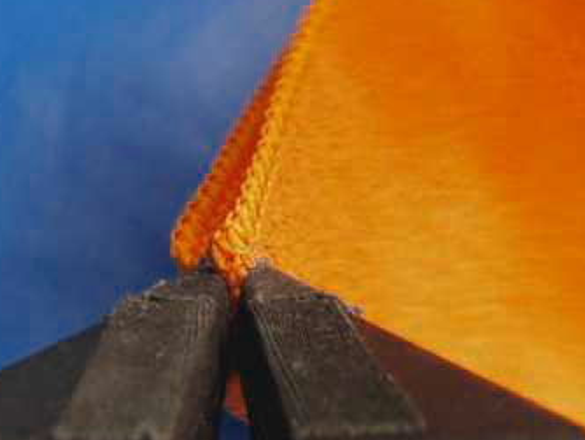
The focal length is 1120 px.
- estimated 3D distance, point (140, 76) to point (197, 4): 1.0 in
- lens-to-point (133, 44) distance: 10.2 in
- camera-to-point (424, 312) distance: 8.8 in
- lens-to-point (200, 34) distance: 10.3 in
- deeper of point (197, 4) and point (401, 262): point (197, 4)
